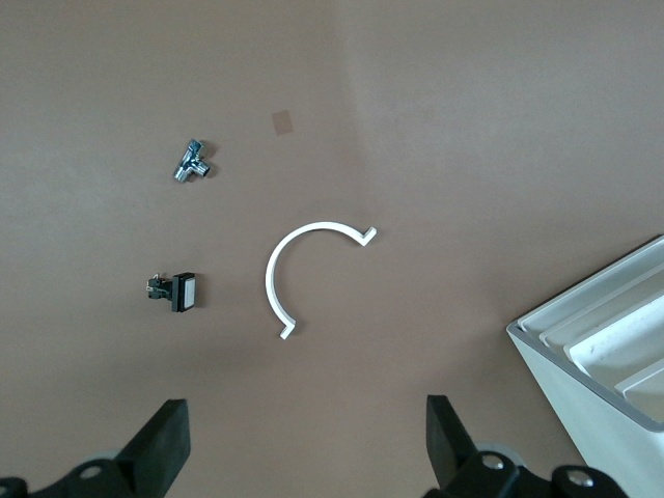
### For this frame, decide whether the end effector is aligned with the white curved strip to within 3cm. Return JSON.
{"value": false}

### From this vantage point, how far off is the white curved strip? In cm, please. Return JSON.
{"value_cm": 55.2}

